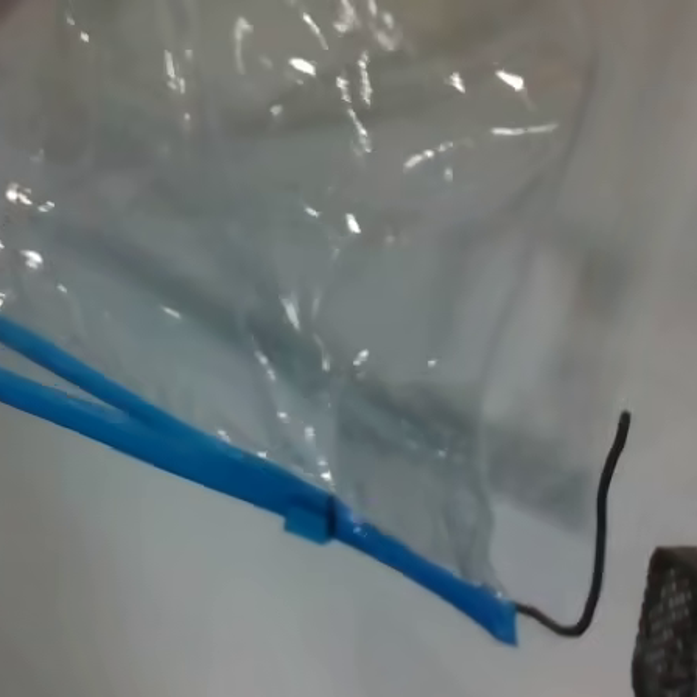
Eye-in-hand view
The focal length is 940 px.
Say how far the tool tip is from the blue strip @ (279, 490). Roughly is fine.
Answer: Roughly 9 centimeters
